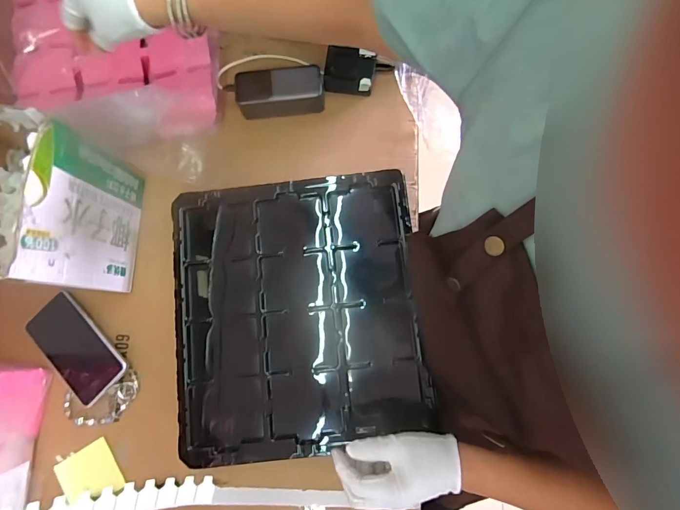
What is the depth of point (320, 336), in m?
0.52
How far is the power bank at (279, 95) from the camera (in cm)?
60.1
